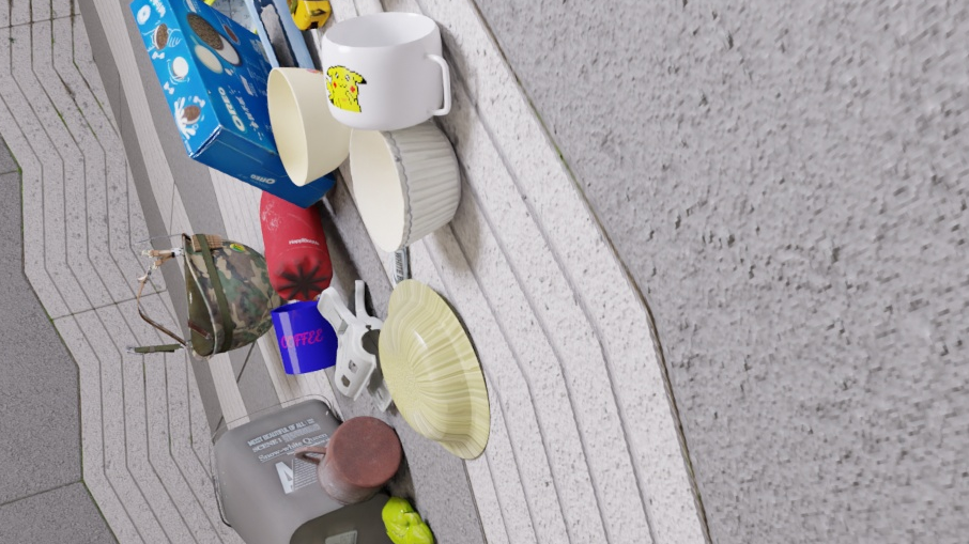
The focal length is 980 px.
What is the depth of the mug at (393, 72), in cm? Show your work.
Edge pixels: (321, 70), (450, 70)
True size ≈ 10.0 cm
Apparent size = 450 - 321 = 129 px
Depth = focal length * true size / apparent size = 980 * 10.0 / 129 = 76.0 cm
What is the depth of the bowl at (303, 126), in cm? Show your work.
Edge pixels: (274, 67), (328, 173)
True size ≈ 12.0 cm
Apparent size = sqrt((328 - 274)^2 + (173 - 67)^2) = 119 px
Depth = focal length * true size / apparent size = 980 * 12.0 / 119 = 98.8 cm
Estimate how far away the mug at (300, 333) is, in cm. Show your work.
Edge pixels: (296, 301), (314, 372)
True size ≈ 9.7 cm
Apparent size = sqrt((314 - 296)^2 + (372 - 301)^2) = 73 px
Depth = focal length * true size / apparent size = 980 * 9.7 / 73 = 130.2 cm
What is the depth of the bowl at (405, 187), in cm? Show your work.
Edge pixels: (397, 130), (397, 251)
True size ≈ 10.2 cm
Apparent size = 251 - 130 = 121 px
Depth = focal length * true size / apparent size = 980 * 10.2 / 121 = 82.6 cm
